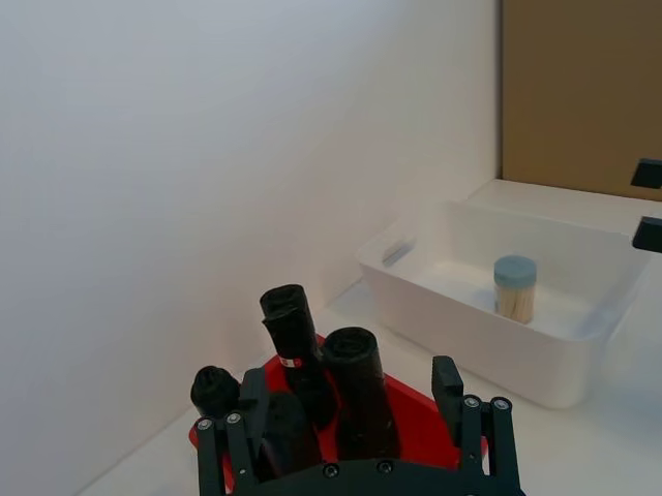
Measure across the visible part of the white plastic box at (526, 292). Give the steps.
Physical size ≈ 31.3 cm
Endpoints: (394, 226), (611, 335)
Size in the image = √((611 − 394)² + (335 − 226)²) = 243 px
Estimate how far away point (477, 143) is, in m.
0.84
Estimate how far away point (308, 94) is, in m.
0.54
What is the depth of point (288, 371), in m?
0.44
